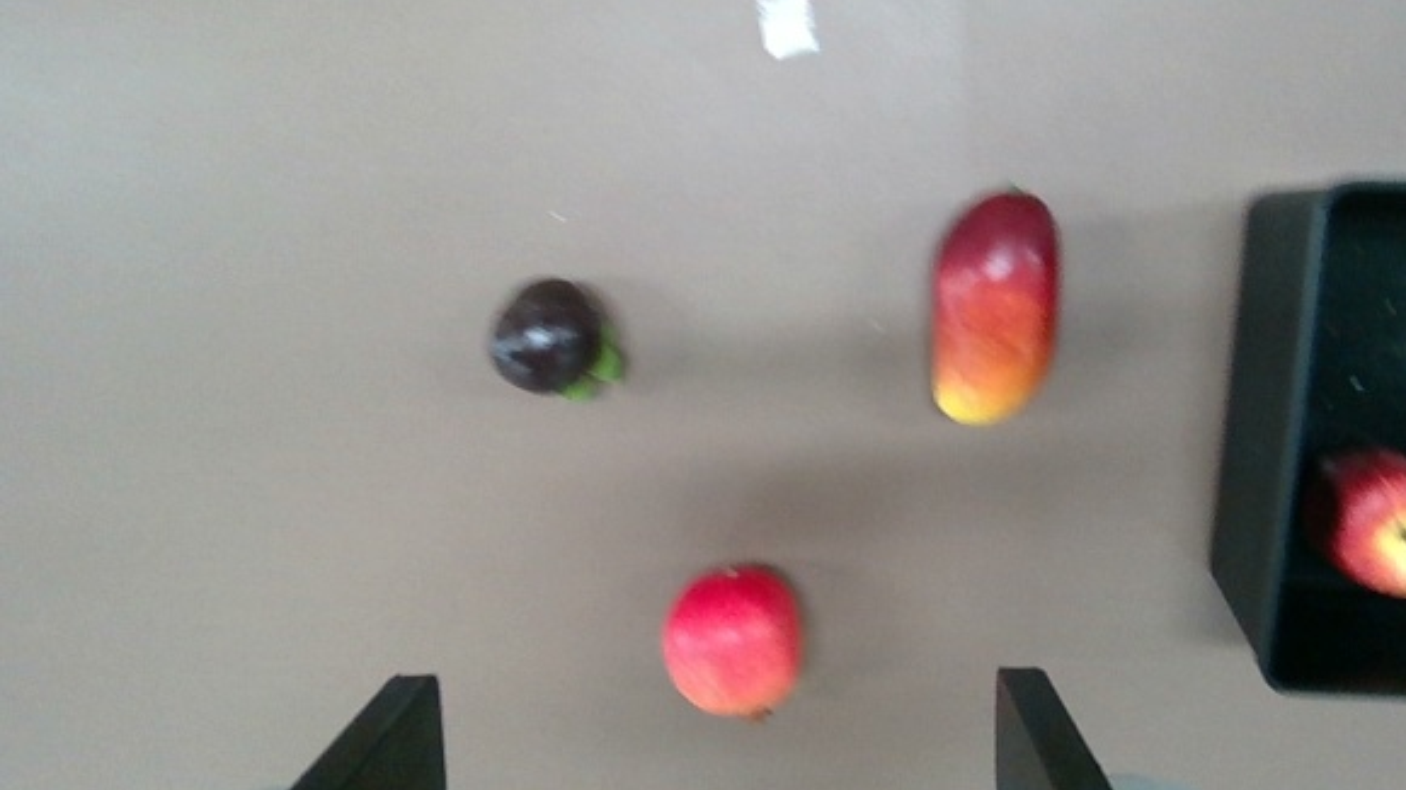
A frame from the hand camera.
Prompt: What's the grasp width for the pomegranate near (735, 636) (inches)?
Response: 3.1 inches or so.

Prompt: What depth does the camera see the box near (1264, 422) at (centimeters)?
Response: Its depth is about 46.0 centimeters.

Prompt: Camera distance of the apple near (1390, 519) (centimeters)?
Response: It's about 45.5 centimeters away.

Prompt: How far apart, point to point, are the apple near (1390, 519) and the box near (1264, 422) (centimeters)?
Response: Best guess: 7.6 centimeters.

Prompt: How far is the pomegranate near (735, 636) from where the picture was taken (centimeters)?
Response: That's 48.9 centimeters.

